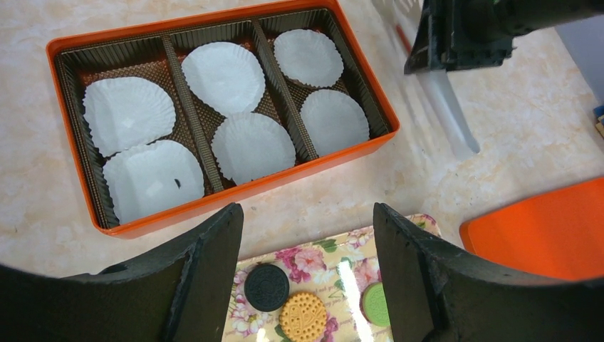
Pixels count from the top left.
Comparing the orange cookie seen at column 303, row 317 and the orange box seen at column 313, row 14, the object at the greater distance from the gripper's fingertips is the orange box.
The way the orange box seen at column 313, row 14 must go, vertically in the frame, to land at the floral tray seen at column 330, row 266 is down.
The correct sideways move for the gripper to avoid the black cookie seen at column 267, row 283 is to the right.
